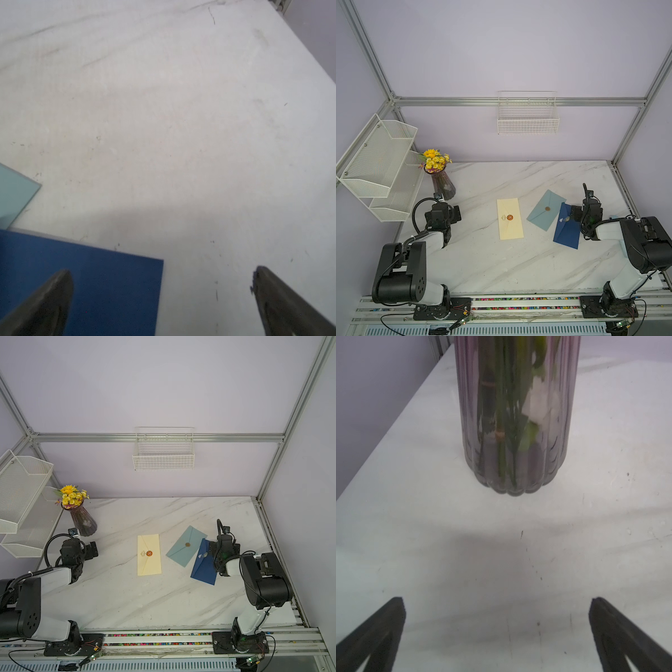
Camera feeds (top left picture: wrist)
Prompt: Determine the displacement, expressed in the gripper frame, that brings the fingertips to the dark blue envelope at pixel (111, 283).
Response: left: 2.9 cm, then down: 1.8 cm, then forward: 0.9 cm

